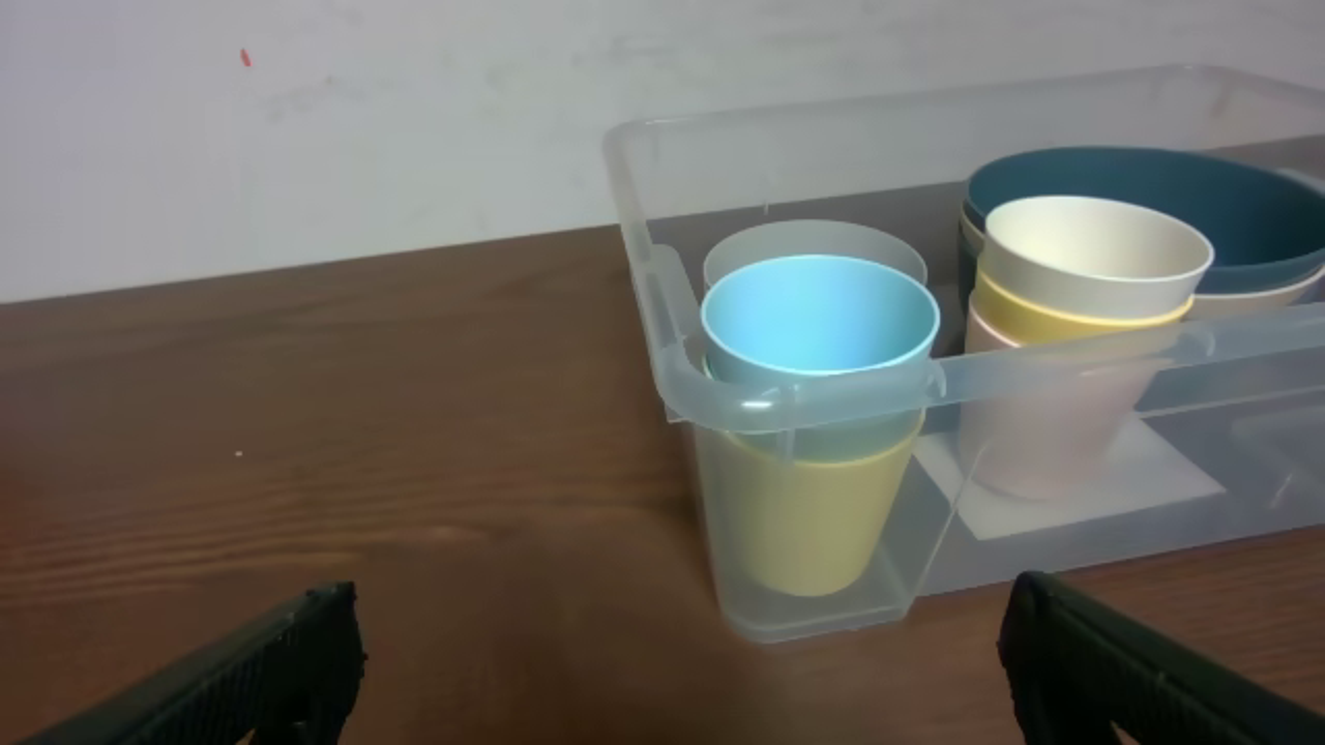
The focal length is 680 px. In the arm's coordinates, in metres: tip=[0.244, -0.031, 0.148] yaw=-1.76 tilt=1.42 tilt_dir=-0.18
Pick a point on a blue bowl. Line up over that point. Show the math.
Blue bowl: pixel (1257, 214)
Going straight down, the gripper lands: below the image
Error right in the image ≈ 0.313 m
Error up in the image ≈ 0.280 m
Image right, in the arm's axes = (cos(yaw), sin(yaw)) = (cos(-1.76), sin(-1.76)) = (-0.188, -0.982)
Image up, in the arm's axes = (-sin(yaw), cos(yaw)) = (0.982, -0.188)
Move = error right × image right + error up × image up = 0.313 × (-0.188, -0.982) + 0.280 × (0.982, -0.188) = (0.216, -0.360) m
Target = tip + move = (0.244, -0.031) + (0.216, -0.360) = (0.460, -0.391) m
Distance to move = √(0.216² + (-0.360)²) = 0.420 m
Lined up before moving (within 0.02 m)? 0.420 ≥ 0.02, so no
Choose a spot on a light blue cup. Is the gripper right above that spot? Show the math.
Light blue cup: pixel (812, 317)
Going straight down, the gripper lands: below the image
Error right in the image ≈ 0.054 m
Error up in the image ≈ 0.164 m
Image right, in the arm's axes = (cos(yaw), sin(yaw)) = (cos(-1.76), sin(-1.76)) = (-0.188, -0.982)
Image up, in the arm's axes = (-sin(yaw), cos(yaw)) = (0.982, -0.188)
Move = error right × image right + error up × image up = 0.054 × (-0.188, -0.982) + 0.164 × (0.982, -0.188) = (0.151, -0.084) m
Target = tip + move = (0.244, -0.031) + (0.151, -0.084) = (0.395, -0.115) m
Distance to move = √(0.151² + (-0.084)²) = 0.173 m
Lined up (within 0.02 m)? 0.173 ≥ 0.02, so no
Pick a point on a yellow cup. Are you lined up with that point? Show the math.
Yellow cup: pixel (808, 508)
Going straight down, the gripper lands: below the image
Error right in the image ≈ 0.044 m
Error up in the image ≈ 0.095 m
Image right, in the arm's axes = (cos(yaw), sin(yaw)) = (cos(-1.76), sin(-1.76)) = (-0.188, -0.982)
Image up, in the arm's axes = (-sin(yaw), cos(yaw)) = (0.982, -0.188)
Move = error right × image right + error up × image up = 0.044 × (-0.188, -0.982) + 0.095 × (0.982, -0.188) = (0.085, -0.061) m
Target = tip + move = (0.244, -0.031) + (0.085, -0.061) = (0.329, -0.092) m
Distance to move = √(0.085² + (-0.061)²) = 0.105 m
Lined up (within 0.02 m)? 0.105 ≥ 0.02, so no
